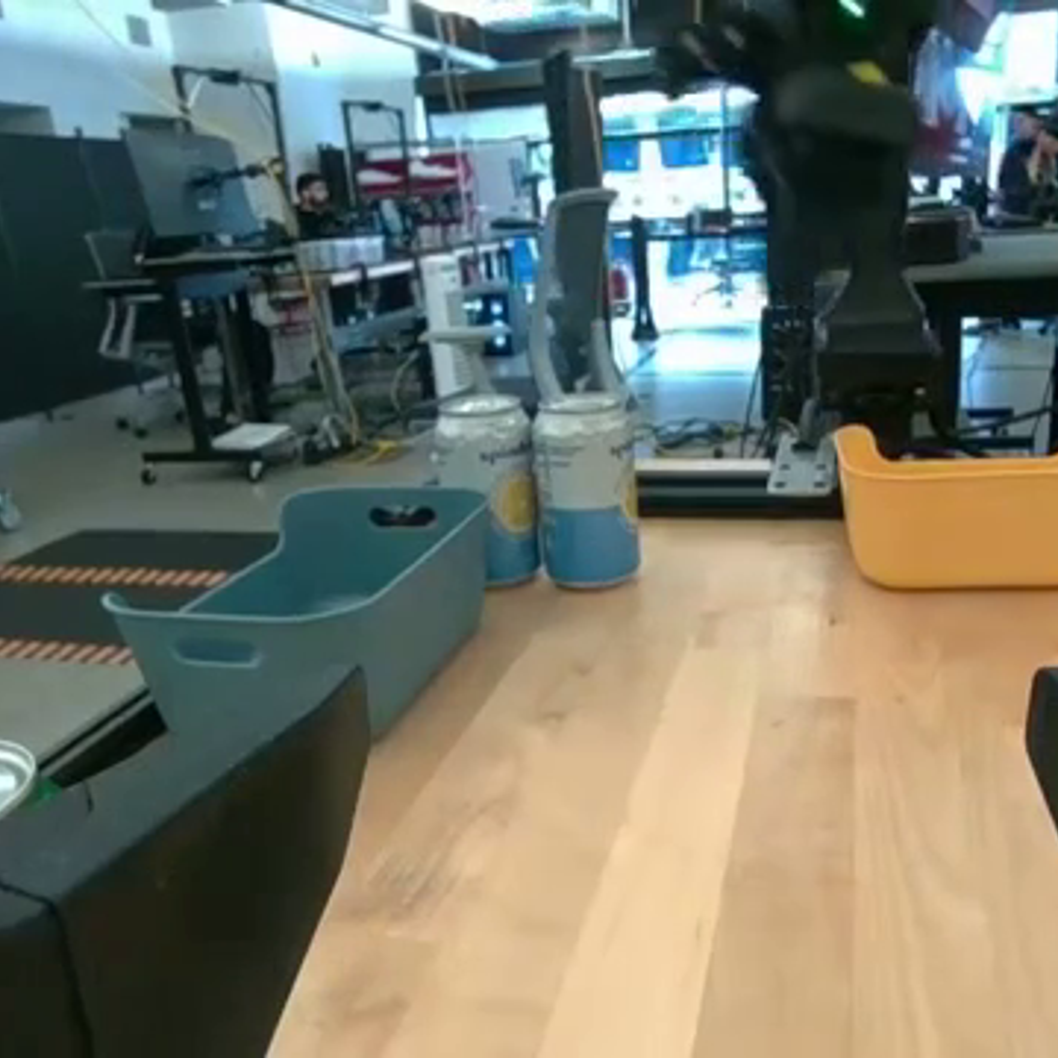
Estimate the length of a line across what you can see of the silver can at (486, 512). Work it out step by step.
Physical span: about 13.1 cm
Edge pixels: (476, 394), (493, 584)
Span in the image = sqrt((493 - 476)^2 + (584 - 394)^2) = 191 px
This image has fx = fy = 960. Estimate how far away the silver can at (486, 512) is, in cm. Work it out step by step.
Depth = focal length * physical span / span in the image = 960 * 13.1 / 191 = 65.8 cm
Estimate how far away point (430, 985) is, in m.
0.326
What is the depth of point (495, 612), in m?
0.621
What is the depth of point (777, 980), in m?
0.318
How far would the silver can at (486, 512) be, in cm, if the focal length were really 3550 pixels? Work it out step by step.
Depth = focal length * physical span / span in the image = 3550 * 13.1 / 191 = 243.5 cm
